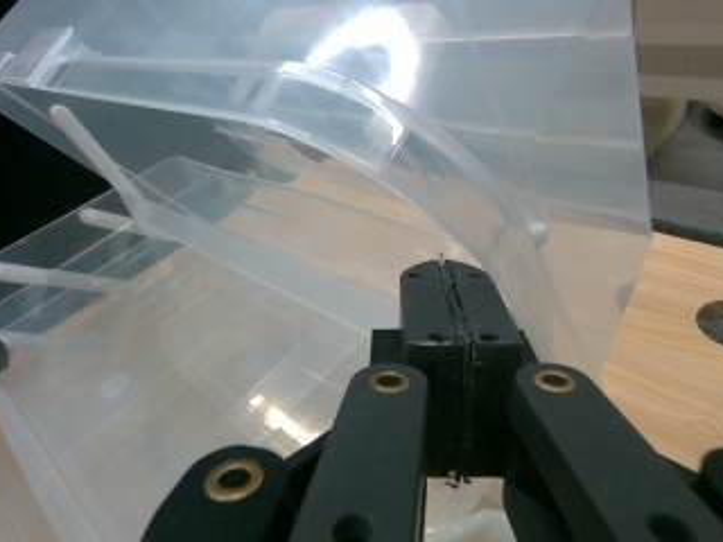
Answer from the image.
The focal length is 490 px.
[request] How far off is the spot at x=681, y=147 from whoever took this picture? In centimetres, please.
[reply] 148.6 centimetres
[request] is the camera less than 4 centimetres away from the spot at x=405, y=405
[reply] no
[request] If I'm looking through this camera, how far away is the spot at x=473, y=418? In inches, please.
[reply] 3.2 inches
